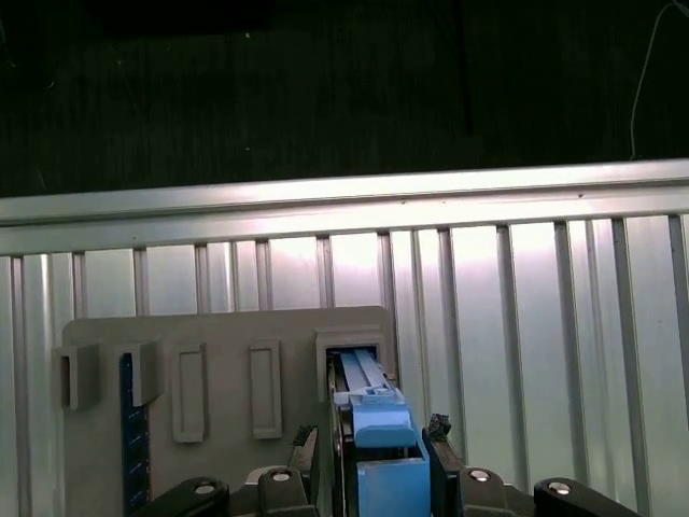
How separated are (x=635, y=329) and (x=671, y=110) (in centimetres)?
118.8

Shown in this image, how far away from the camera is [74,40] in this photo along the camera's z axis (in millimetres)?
1078

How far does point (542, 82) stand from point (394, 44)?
1.324 feet

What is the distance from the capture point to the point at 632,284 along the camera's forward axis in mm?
283

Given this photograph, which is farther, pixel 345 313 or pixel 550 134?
pixel 550 134

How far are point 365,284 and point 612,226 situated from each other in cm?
17.2

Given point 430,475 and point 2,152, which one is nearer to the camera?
point 430,475

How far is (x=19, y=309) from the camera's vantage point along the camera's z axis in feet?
0.885

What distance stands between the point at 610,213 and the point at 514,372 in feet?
0.411

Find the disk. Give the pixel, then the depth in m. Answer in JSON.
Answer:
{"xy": [382, 446], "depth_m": 0.120}

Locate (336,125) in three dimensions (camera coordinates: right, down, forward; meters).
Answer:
(-0.021, -0.353, 1.091)

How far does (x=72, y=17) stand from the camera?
1078mm

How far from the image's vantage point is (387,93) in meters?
1.099

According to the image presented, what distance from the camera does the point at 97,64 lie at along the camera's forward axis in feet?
3.543

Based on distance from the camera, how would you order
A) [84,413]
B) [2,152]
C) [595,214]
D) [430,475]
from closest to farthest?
[430,475], [84,413], [595,214], [2,152]

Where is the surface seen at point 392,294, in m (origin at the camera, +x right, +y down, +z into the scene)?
(0.031, 0.020, 0.279)

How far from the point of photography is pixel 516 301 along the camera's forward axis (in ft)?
0.921

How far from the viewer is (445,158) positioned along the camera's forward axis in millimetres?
1093
